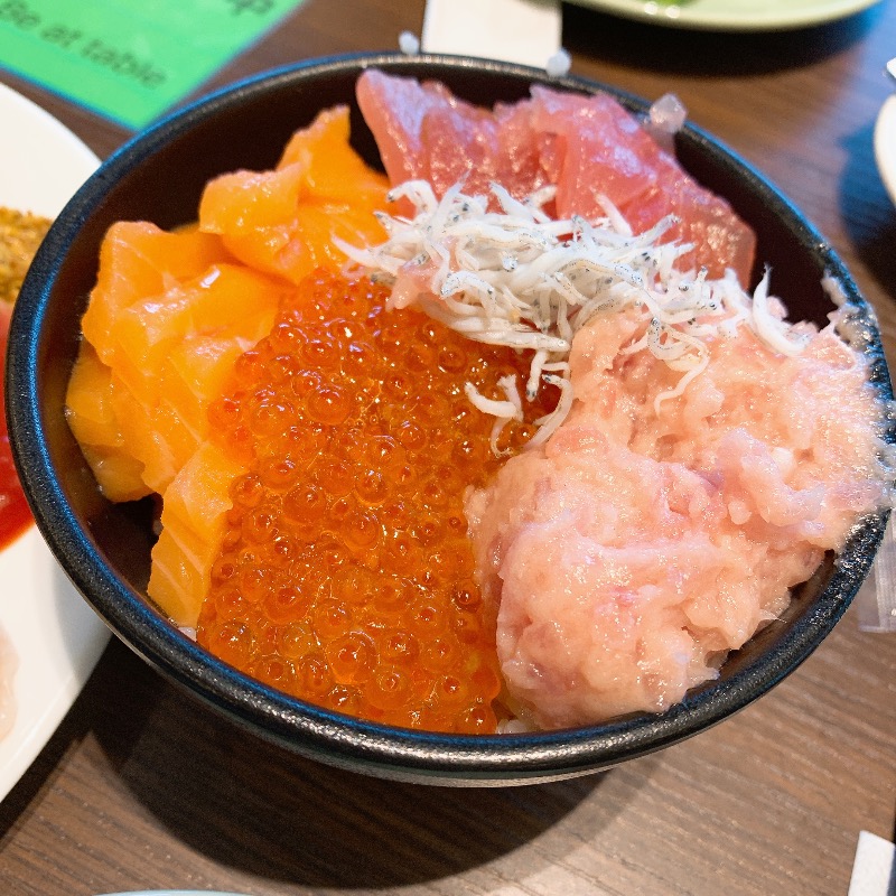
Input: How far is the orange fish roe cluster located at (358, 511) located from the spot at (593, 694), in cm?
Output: 4.5 cm
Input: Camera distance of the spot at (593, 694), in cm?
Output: 17.4 cm
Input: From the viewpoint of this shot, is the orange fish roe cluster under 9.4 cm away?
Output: no
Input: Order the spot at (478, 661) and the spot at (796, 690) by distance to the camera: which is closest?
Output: the spot at (478, 661)
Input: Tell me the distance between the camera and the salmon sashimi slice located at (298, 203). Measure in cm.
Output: 22.2 cm
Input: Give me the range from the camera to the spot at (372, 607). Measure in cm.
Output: 18.7 cm
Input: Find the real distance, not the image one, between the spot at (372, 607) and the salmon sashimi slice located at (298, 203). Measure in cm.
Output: 7.7 cm
